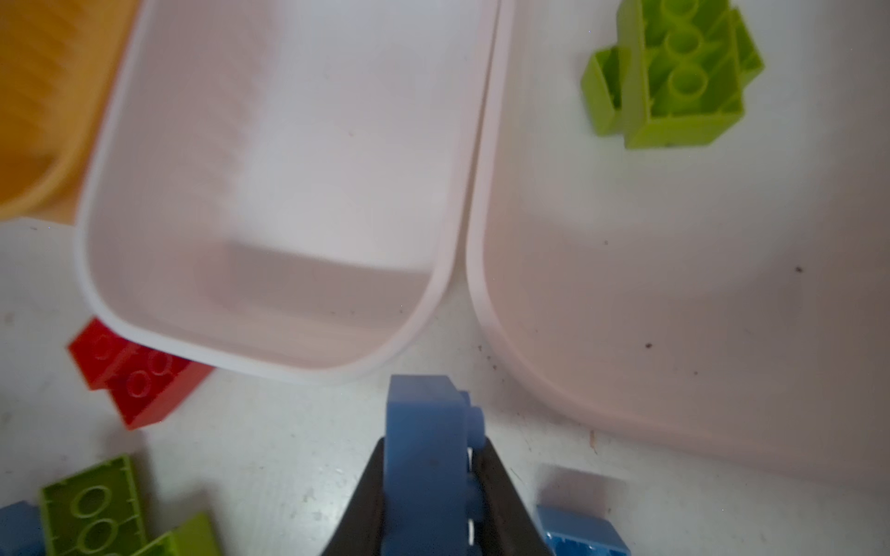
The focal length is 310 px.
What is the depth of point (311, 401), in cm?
17.2
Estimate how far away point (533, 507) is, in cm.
14.7
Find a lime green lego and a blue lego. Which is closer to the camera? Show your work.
Lime green lego: at (91, 514), depth ≈ 15.9 cm
Blue lego: at (434, 496), depth ≈ 7.1 cm
Comparison: 7.1 < 15.9
Answer: blue lego
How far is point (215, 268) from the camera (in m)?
0.181
